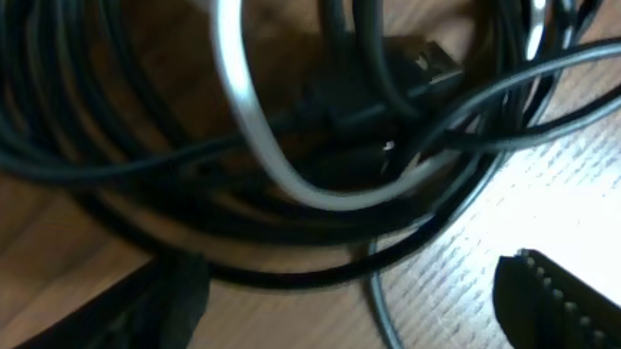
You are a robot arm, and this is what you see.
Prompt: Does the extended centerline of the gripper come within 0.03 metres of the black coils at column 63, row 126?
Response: Nope

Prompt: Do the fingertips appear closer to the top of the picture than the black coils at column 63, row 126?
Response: Nope

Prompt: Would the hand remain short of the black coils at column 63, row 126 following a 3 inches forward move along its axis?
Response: Nope

